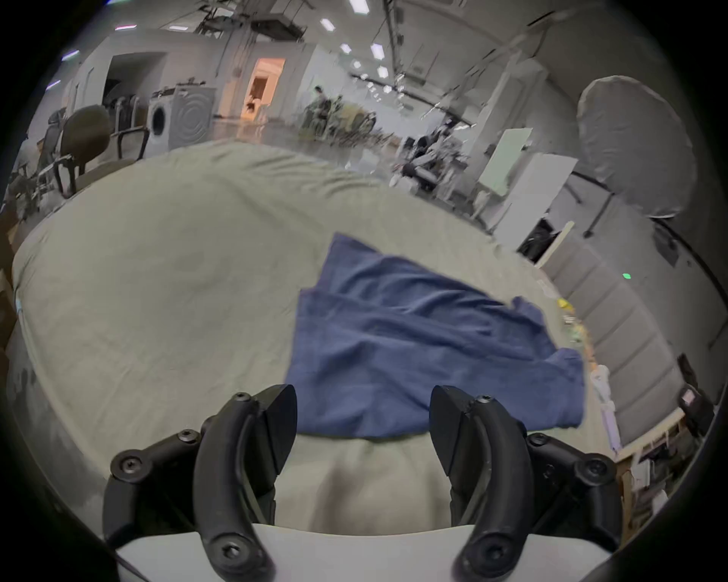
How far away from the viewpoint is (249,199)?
0.39 m

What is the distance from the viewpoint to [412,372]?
0.793 feet

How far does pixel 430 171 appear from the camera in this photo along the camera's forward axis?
3636 mm

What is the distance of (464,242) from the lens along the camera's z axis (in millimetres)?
695

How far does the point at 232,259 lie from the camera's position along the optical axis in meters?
0.27

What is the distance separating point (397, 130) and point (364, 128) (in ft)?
3.44

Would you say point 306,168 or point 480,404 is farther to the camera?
point 306,168

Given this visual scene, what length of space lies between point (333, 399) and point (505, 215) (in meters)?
3.81

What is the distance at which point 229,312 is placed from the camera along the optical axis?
215mm

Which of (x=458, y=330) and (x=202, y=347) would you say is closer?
(x=202, y=347)

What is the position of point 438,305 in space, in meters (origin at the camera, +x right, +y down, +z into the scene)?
(0.128, 0.024, 0.357)

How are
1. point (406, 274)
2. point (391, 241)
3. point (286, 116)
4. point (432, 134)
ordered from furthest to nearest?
point (286, 116)
point (432, 134)
point (391, 241)
point (406, 274)

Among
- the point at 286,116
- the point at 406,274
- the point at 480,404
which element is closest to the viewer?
the point at 480,404

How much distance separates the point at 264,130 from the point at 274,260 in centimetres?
571.2

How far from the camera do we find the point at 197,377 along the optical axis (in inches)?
6.12

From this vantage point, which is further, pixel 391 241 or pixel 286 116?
pixel 286 116

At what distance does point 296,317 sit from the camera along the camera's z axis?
0.24 meters

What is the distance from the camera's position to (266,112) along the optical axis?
433.2cm

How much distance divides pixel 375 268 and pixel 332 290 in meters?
0.10

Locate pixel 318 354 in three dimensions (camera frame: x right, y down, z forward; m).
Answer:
(-0.048, 0.066, 0.218)

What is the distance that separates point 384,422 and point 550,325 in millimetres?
685

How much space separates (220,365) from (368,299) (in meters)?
0.20

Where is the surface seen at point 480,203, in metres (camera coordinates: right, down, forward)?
(2.336, -1.782, 3.706)
